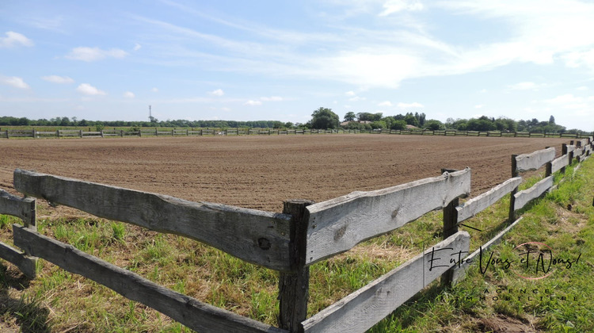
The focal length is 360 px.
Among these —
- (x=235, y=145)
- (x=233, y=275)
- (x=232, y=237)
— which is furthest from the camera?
(x=235, y=145)

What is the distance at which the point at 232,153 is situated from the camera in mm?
21875

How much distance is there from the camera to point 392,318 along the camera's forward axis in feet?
9.49

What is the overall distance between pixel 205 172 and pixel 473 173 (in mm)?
9979

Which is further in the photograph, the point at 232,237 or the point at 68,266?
the point at 68,266

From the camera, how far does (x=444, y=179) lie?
339 centimetres

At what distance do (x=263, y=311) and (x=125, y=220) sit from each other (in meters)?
1.44

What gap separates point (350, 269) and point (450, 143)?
36579mm

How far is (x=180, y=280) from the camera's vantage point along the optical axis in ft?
13.1

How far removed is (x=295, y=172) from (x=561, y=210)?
339 inches

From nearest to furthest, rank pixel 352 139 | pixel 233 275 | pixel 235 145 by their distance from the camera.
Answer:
pixel 233 275 < pixel 235 145 < pixel 352 139

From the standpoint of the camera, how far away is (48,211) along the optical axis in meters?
6.25

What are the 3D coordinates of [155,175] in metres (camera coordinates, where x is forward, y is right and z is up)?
(12.17, -4.83, -0.31)

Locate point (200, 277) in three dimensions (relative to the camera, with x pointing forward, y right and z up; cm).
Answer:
(406, -110, -127)

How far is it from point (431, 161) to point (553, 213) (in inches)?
487

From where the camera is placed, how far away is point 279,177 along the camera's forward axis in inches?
478

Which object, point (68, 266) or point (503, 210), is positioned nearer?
point (68, 266)

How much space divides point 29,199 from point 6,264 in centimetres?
97

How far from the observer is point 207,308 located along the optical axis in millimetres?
2299

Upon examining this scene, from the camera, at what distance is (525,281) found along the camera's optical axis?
12.8ft

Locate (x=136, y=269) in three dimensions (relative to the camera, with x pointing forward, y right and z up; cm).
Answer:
(416, -187, -121)

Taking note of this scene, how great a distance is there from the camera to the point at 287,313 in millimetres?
1972

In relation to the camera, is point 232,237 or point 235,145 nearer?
point 232,237
